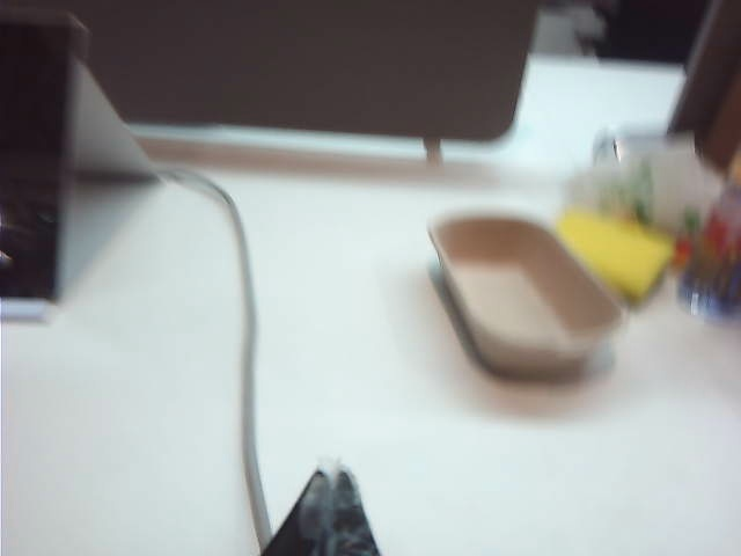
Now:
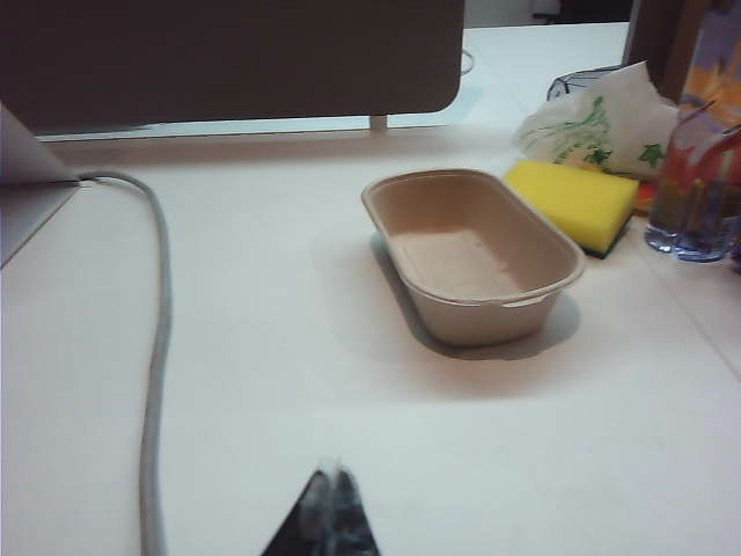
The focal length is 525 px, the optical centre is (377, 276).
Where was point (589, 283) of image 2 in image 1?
[628, 333]
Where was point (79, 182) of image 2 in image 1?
[163, 179]
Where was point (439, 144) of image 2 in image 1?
[490, 179]
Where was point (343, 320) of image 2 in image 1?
[406, 339]
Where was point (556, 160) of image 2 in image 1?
[601, 211]
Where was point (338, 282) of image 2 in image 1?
[401, 303]
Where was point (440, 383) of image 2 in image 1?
[492, 407]
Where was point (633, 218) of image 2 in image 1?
[669, 273]
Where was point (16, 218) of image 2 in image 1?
[110, 208]
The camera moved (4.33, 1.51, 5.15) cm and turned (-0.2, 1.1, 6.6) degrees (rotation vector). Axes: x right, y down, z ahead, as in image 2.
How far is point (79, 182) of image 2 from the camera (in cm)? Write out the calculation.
In image 1: (163, 179)
Lens distortion: small
Corrected for the turn = (163, 179) rotated by (0.2, -1.1, -6.6) degrees = (141, 202)
Shift in x = 141 - 79 = 62 px
Pixels from centre = 141 - 377 = -236 px
Depth = (focal length * move right - pixels from centre * move ahead) / shift = (525 * 4.33 - (-236) * 5.15) / 62 = (2273.25 - (-1215.4)) / 62 = 3488.65 / 62 = 56.3 cm
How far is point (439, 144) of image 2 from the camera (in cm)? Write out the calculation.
In image 1: (490, 179)
Lens distortion: small
Corrected for the turn = (490, 179) rotated by (0.2, -1.1, -6.6) degrees = (468, 166)
Shift in x = 468 - 439 = 29 px
Pixels from centre = 468 - 377 = 91 px
Depth = (focal length * move right - pixels from centre * move ahead) / shift = (525 * 4.33 - 91 * 5.15) / 29 = (2273.25 - 468.65) / 29 = 1804.6 / 29 = 62.2 cm
